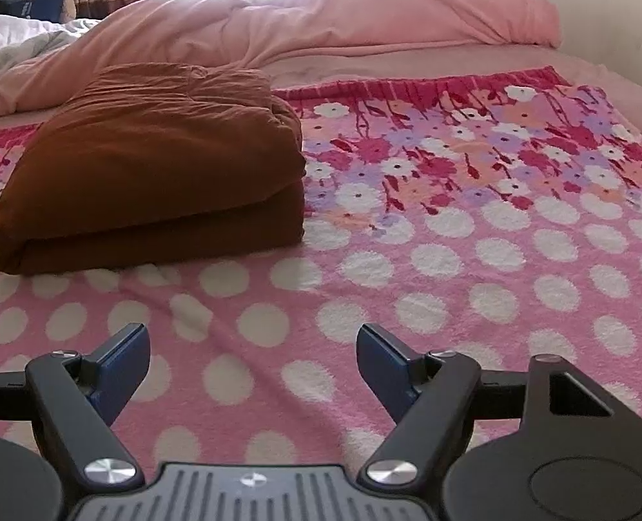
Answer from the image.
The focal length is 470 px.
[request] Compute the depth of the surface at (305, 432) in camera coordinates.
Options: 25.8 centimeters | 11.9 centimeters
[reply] 25.8 centimeters
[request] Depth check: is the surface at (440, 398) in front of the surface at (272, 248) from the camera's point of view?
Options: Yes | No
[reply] Yes
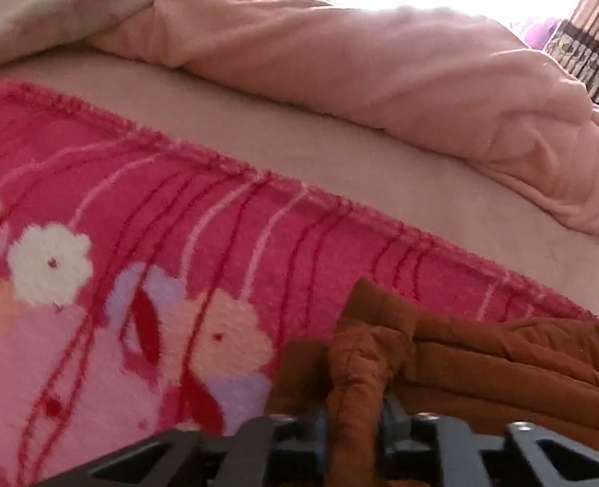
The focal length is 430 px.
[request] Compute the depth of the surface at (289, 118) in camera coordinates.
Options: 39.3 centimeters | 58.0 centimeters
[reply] 39.3 centimeters
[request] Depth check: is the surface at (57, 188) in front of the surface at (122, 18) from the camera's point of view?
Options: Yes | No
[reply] Yes
